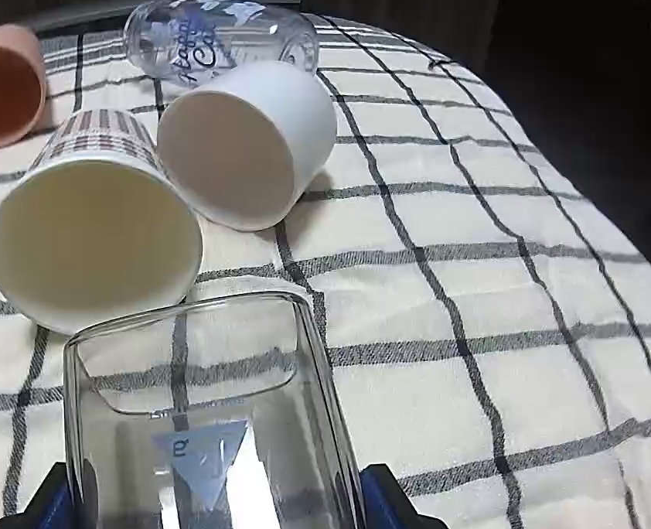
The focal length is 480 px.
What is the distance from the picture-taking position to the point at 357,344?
18.1 centimetres

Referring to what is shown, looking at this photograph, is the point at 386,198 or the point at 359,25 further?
the point at 359,25

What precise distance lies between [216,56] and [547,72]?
757mm

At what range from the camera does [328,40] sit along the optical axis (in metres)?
0.416

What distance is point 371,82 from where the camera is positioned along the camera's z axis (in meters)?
0.356

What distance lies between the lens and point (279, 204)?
0.656 ft

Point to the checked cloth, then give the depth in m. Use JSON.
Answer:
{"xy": [496, 366], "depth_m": 0.184}

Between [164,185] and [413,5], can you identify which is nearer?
[164,185]

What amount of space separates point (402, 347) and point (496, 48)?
94.1 centimetres

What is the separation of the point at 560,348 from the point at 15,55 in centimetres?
35.7

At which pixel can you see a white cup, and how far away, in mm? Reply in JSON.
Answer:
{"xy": [248, 142], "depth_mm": 186}

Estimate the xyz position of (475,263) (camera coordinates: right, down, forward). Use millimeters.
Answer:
(74, -3, 224)

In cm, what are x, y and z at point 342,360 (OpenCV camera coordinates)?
(0.7, 3.5, 17.4)

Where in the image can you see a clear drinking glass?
(218,520)

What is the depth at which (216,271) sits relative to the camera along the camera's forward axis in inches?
7.75

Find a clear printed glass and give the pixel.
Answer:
[218, 36]

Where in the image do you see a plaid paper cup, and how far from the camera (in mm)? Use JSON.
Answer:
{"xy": [93, 220], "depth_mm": 139}

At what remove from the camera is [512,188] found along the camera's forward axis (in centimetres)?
27.9

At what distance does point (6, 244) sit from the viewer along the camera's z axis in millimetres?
130

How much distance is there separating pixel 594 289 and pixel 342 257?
0.465 ft

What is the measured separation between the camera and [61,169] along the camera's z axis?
0.124 meters

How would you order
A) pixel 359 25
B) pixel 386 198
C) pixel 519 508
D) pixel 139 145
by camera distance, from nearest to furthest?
pixel 519 508 < pixel 139 145 < pixel 386 198 < pixel 359 25
